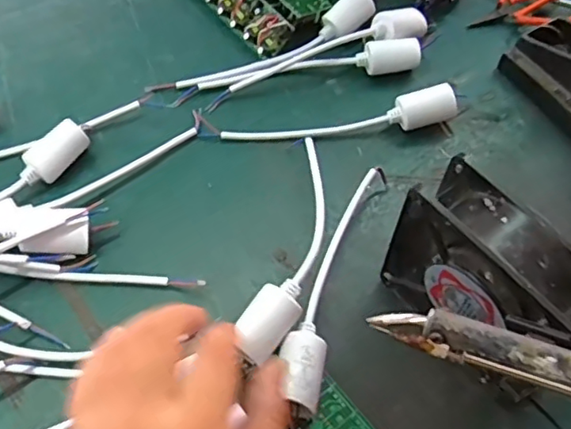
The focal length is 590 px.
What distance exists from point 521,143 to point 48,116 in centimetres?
38.7

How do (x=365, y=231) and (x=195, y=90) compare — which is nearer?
(x=365, y=231)

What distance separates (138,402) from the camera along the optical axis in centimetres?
26.7

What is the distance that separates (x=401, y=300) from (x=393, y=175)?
0.357 ft

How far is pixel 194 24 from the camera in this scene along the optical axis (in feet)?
1.794

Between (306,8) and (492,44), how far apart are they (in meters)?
0.181

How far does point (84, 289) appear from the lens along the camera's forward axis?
41.2cm

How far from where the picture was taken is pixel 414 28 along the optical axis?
1.709 feet

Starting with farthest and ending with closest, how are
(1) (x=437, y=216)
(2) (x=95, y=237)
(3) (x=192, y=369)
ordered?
1. (2) (x=95, y=237)
2. (1) (x=437, y=216)
3. (3) (x=192, y=369)

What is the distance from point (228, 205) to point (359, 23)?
0.707 ft

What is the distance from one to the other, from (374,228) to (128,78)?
0.250 metres

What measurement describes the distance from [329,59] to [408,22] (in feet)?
0.255

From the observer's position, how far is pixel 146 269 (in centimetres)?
42.0

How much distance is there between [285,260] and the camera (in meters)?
0.423

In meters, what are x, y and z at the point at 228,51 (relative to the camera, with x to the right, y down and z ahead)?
(-0.051, -0.149, 0.539)

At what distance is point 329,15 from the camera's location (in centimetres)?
51.9

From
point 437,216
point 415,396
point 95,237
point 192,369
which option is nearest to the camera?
point 192,369

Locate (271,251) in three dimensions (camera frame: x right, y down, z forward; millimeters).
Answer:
(-10, 27, 425)

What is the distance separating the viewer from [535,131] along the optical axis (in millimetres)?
484

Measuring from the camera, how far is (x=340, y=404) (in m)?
0.357

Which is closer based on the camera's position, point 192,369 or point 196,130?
point 192,369

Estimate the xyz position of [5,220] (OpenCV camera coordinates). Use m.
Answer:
(-0.188, 0.004, 0.406)

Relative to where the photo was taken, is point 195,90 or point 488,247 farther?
point 195,90
